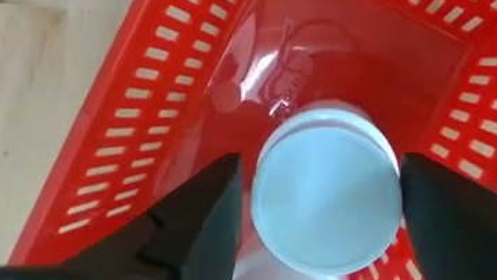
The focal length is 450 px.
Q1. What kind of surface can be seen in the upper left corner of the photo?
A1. A pale, wood-like surface

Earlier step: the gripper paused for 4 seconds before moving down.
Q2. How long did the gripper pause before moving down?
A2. 4 seconds

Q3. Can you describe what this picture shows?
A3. Two dark gripper fingers are on either side of an object with a round, pale bluish-white top, over a red plastic basket with slotted sides.

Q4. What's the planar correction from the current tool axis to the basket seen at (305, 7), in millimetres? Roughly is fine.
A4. 5 millimetres left, 27 millimetres up

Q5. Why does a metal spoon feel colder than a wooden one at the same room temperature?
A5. Metal conducts heat away from your hand faster than wood does.

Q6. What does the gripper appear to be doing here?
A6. It seems to be placing a round-topped white object into a container or picking it up from there.

